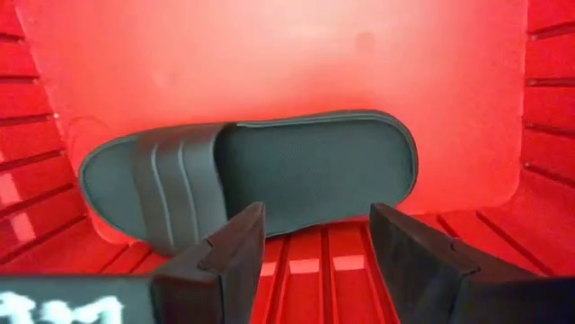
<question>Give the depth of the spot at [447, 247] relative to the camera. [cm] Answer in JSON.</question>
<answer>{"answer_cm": 6.9}</answer>
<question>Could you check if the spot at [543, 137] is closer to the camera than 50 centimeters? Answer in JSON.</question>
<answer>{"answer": true}</answer>
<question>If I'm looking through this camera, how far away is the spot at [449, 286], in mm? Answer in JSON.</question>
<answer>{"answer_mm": 61}</answer>
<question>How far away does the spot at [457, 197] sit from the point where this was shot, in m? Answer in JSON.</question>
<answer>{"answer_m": 0.242}</answer>
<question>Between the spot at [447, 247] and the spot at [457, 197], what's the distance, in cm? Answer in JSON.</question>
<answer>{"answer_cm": 20.2}</answer>
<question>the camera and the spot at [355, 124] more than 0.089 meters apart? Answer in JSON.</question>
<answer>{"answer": true}</answer>
